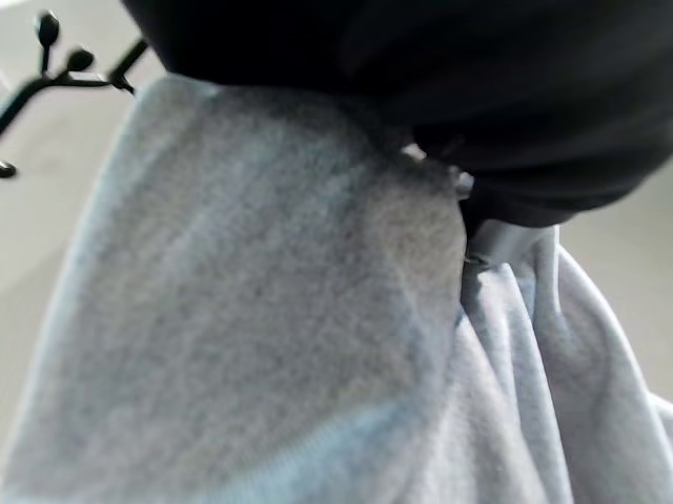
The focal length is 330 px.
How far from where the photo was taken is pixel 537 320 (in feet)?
0.353

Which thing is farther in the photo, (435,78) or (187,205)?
(187,205)

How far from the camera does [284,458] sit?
0.069 meters

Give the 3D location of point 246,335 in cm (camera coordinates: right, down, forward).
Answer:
(-2.2, 1.5, 7.4)

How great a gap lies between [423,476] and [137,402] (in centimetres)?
6.3

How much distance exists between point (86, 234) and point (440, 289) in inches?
3.12

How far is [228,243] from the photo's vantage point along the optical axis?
2.90 inches

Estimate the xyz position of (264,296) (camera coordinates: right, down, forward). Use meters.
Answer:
(-0.018, 0.006, 0.075)

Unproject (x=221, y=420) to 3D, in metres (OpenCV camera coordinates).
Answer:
(-0.027, 0.033, 0.072)

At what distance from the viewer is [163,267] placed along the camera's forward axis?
2.86 inches

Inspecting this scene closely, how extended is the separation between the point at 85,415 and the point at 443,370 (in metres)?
0.074

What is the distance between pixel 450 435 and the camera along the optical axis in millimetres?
74

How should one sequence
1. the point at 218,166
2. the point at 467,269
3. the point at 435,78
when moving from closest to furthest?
the point at 435,78 → the point at 218,166 → the point at 467,269

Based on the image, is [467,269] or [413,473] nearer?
[413,473]

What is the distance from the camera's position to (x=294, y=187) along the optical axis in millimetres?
76

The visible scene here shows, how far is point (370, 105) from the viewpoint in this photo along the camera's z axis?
7.4 cm

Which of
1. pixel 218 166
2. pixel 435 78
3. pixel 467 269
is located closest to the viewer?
pixel 435 78

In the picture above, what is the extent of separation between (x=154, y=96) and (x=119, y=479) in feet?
0.258

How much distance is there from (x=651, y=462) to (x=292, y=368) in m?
0.101

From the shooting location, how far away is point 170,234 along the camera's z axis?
7.3cm

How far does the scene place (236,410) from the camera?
0.238 ft

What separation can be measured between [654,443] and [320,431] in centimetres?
9.3
